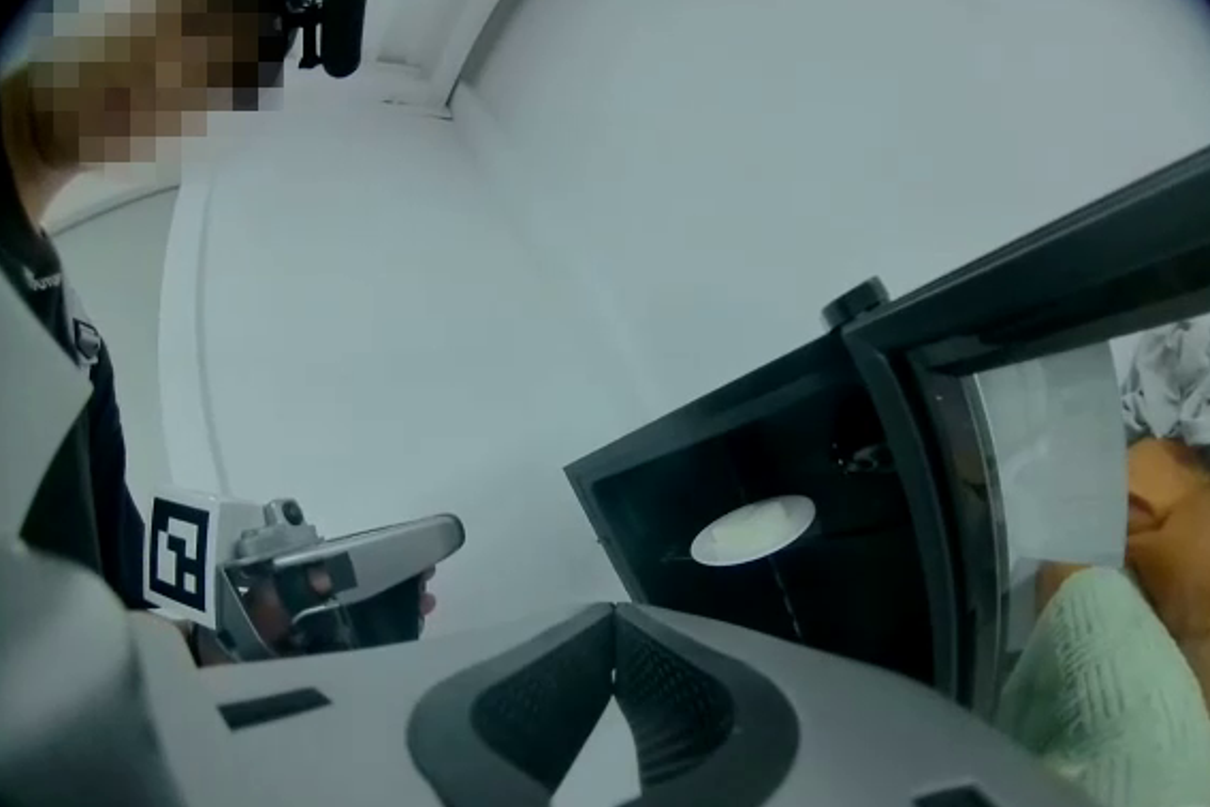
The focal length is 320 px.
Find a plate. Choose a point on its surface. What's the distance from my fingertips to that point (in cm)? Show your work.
Where the fingertips would meet: pixel (605, 603), depth ≈ 10.7 cm
Plate: pixel (752, 528), depth ≈ 36.3 cm
Forward = object depth - fingertip depth = 36.3 - 10.7 = 25.6 cm
Right of the fingertips ≈ 15.7 cm
Down from the fingertips ≈ 3.8 cm
Distance = sqrt(forward^2 + right^2 + down^2) = sqrt(25.6^2 + 15.7^2 + 3.8^2) = 30.3 cm
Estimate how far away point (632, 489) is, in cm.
44.0
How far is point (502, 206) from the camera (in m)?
0.982
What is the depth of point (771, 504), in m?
0.376
